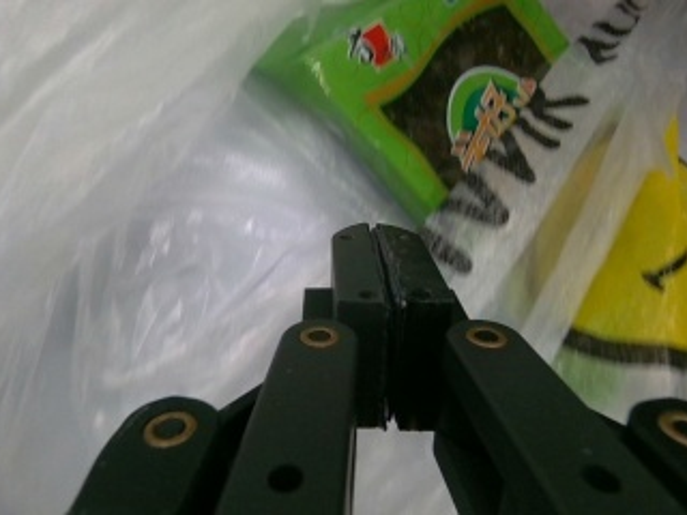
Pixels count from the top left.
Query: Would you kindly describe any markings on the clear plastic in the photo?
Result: It has bold black printed marks that look like part of a logo or lettering.
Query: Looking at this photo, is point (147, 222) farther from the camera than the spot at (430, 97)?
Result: no
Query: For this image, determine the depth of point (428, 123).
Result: 141 millimetres
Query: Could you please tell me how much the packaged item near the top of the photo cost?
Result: I'm sorry, but the price can't be told from this photo.
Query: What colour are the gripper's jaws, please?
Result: Black, with brass-coloured rings.
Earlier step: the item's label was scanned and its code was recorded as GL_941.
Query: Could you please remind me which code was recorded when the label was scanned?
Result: The code was GL_941.
